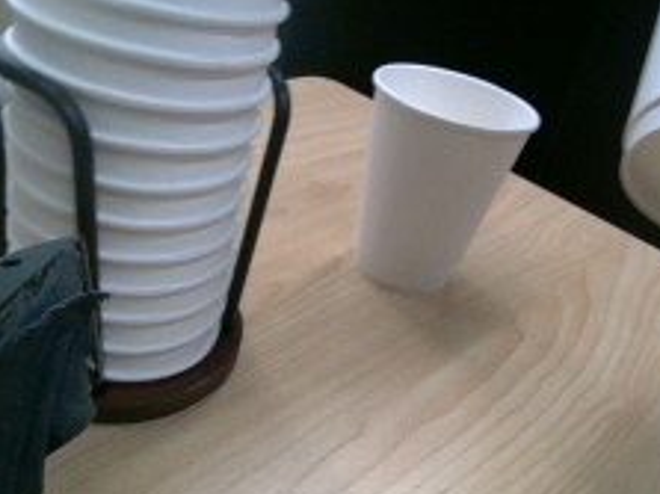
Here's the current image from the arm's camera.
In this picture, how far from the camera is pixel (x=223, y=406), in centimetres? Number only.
26.8
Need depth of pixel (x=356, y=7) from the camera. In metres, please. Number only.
1.412
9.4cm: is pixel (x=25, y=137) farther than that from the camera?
yes
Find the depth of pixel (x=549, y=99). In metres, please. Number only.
1.205
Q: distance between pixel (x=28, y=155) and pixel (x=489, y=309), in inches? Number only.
10.3
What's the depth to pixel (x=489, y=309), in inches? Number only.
14.7
